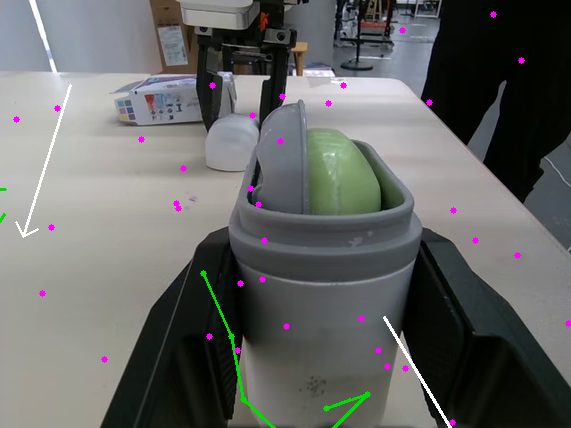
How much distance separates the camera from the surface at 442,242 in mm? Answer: About 77 millimeters.
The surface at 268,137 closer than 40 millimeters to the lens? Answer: Nope.
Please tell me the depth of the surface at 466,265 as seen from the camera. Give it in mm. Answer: About 71 millimeters.
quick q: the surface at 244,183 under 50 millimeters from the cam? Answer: Nope.
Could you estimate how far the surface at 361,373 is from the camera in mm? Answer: About 78 millimeters.
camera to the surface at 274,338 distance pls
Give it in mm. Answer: About 75 millimeters.
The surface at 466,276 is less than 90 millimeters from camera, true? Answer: Yep.
